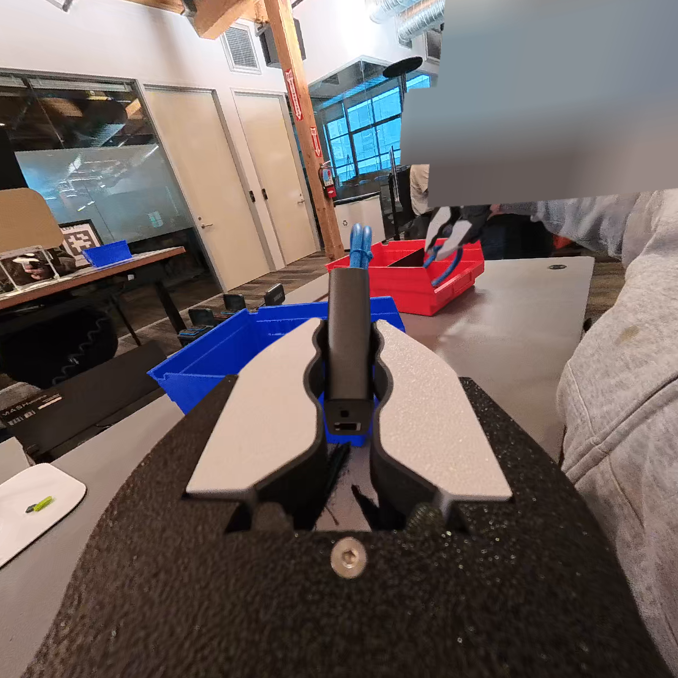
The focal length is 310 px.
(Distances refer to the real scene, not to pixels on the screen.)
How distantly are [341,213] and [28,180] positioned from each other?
3575 millimetres

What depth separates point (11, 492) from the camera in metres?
0.402

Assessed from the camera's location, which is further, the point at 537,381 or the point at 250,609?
the point at 537,381

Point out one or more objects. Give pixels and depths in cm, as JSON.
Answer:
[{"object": "switch", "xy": [348, 336], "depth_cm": 11.5}, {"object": "grey hoodie", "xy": [651, 415], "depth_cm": 15.7}]

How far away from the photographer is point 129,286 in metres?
1.610

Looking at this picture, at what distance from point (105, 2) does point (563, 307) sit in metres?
4.929

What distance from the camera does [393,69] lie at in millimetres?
3124

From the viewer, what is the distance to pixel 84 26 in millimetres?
3020

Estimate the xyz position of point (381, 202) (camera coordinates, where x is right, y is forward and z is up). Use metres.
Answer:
(0.689, 4.959, 2.195)

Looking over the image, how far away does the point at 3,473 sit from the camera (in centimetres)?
45.0

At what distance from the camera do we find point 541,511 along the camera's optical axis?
5.8 cm

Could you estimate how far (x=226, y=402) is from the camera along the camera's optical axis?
8.5 centimetres

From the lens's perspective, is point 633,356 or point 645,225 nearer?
point 633,356

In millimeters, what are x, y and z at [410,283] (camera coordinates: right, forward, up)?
(137, 586, 105)

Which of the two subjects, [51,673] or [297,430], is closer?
[51,673]

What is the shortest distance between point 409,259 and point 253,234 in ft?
14.759

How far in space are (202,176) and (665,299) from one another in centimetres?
481.1

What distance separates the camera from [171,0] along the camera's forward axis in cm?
348.1
